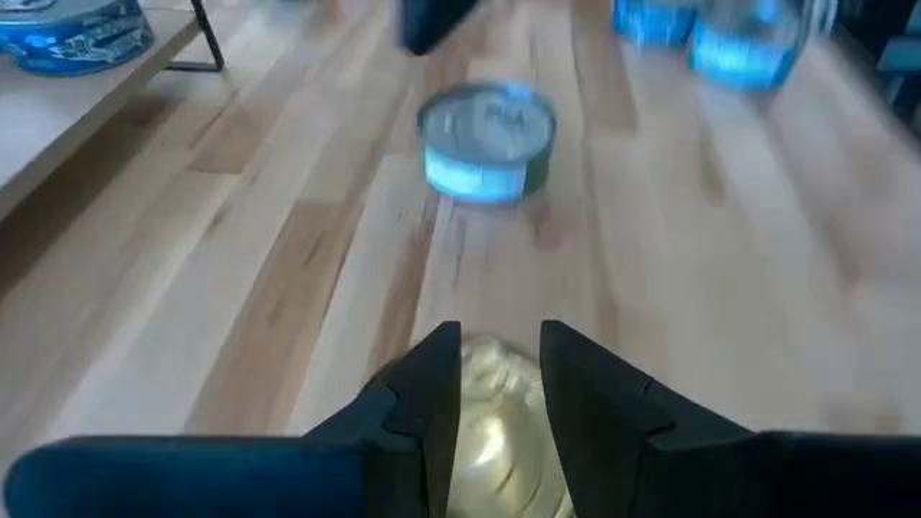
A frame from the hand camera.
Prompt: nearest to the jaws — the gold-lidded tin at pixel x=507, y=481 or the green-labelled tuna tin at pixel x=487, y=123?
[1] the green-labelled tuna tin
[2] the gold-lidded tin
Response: [2] the gold-lidded tin

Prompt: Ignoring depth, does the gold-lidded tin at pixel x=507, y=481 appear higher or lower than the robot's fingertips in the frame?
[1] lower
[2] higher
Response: [1] lower

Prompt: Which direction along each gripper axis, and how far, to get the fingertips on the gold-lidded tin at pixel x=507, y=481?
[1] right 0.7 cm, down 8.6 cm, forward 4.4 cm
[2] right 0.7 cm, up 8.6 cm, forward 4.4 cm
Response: [1] right 0.7 cm, down 8.6 cm, forward 4.4 cm

